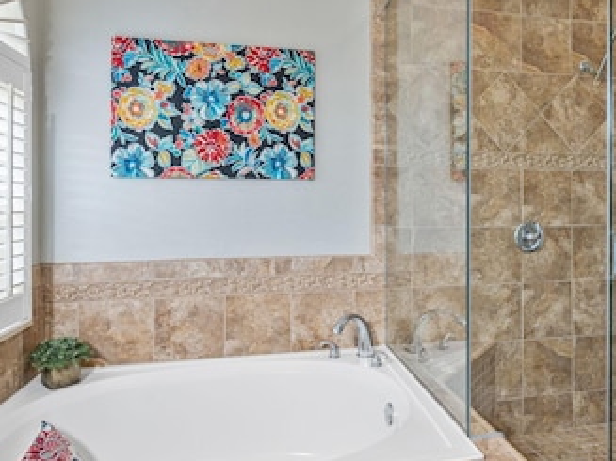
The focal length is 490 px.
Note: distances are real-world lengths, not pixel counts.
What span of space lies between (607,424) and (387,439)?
1.07 metres

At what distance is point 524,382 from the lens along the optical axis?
2215mm

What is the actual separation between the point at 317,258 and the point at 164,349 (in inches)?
30.8

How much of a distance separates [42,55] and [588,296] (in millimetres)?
2555

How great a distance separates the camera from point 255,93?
2265 mm

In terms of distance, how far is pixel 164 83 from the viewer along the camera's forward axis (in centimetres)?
222

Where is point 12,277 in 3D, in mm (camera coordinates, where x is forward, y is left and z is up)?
(1931, 1049, -161)

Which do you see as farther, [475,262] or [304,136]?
[304,136]

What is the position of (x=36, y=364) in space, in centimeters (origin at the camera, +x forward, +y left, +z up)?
(207, 103, -51)

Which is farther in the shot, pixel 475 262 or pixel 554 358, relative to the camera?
pixel 554 358

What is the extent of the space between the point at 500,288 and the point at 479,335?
260 millimetres

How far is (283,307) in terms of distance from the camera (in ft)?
7.71

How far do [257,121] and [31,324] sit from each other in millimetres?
1231

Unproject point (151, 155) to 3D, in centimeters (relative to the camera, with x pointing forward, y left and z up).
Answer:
(224, 67, 34)

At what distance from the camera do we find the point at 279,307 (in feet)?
7.70

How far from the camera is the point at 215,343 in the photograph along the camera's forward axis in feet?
7.62

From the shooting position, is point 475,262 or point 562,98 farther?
point 562,98

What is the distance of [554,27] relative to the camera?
7.01 ft

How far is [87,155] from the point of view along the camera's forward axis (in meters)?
2.24

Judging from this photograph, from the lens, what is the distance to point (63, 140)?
222 centimetres

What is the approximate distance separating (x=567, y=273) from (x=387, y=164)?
98 centimetres
